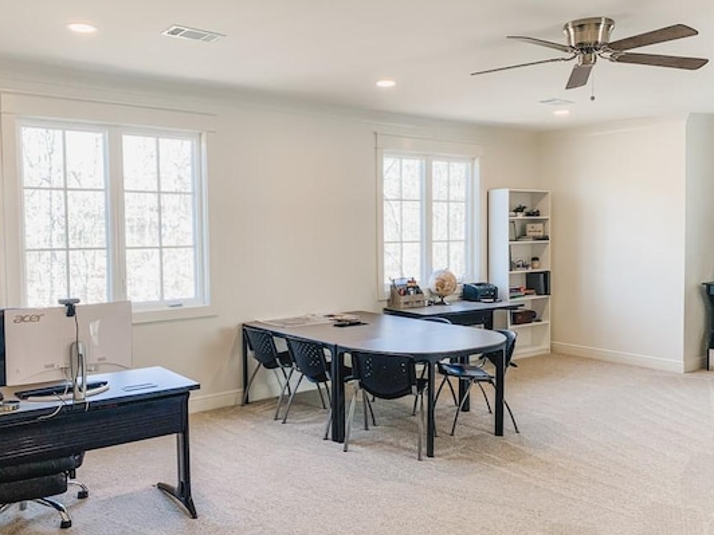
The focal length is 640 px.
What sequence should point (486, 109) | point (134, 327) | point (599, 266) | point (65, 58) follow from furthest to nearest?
point (599, 266)
point (486, 109)
point (134, 327)
point (65, 58)

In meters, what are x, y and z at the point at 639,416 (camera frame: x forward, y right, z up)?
(5.05, 2.18, -1.15)

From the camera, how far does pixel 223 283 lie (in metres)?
5.23

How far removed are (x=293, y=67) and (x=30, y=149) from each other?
1.93 metres

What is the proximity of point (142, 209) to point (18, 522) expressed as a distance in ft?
8.05

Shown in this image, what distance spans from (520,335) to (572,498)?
3.97 meters

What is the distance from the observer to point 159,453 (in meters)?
4.17

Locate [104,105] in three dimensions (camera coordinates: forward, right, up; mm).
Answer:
(4585, -1846, 1185)

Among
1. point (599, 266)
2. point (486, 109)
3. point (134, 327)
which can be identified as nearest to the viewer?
point (134, 327)

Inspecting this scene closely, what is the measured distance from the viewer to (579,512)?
336 centimetres

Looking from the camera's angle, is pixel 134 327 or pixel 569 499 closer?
pixel 569 499

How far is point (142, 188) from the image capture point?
491cm

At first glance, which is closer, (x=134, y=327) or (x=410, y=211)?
(x=134, y=327)

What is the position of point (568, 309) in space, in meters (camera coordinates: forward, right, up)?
(7.50, 2.43, -0.48)

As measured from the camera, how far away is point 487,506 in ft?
11.2

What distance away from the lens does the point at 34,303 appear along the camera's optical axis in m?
4.42

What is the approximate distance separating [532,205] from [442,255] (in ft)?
4.73

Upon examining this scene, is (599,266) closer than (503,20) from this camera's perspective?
No

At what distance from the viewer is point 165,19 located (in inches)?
131

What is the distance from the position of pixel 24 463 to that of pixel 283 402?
8.90 ft

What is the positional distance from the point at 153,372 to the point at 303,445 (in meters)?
1.26

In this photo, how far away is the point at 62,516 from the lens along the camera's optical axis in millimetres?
3182

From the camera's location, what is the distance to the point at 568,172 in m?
7.43
